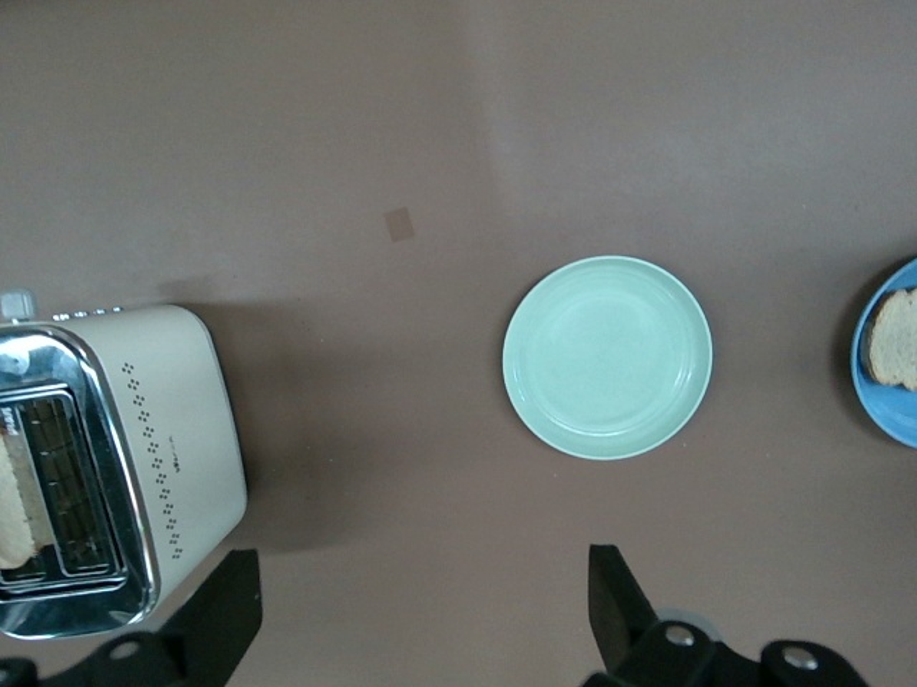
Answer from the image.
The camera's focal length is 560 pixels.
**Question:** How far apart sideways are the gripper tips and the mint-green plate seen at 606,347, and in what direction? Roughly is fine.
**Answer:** 15 centimeters to the right to line up with the mint-green plate seen at 606,347.

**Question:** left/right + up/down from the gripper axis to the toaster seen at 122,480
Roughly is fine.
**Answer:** The sideways and vertical offset from the gripper's axis to the toaster seen at 122,480 is 24 centimeters to the left and 6 centimeters down.

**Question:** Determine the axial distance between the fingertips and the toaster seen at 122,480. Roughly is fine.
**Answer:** Approximately 24 centimeters.

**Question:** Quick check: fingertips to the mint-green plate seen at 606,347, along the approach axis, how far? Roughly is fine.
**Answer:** 39 centimeters from the fingertips.

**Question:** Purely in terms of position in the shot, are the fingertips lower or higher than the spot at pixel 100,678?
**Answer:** In the shot, the fingertips appear higher than the spot at pixel 100,678.

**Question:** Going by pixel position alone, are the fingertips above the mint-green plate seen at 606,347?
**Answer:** No.

